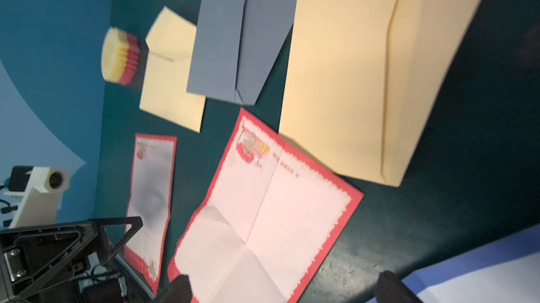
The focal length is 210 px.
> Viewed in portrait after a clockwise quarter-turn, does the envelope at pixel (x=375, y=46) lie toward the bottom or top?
bottom
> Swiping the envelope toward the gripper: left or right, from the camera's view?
left
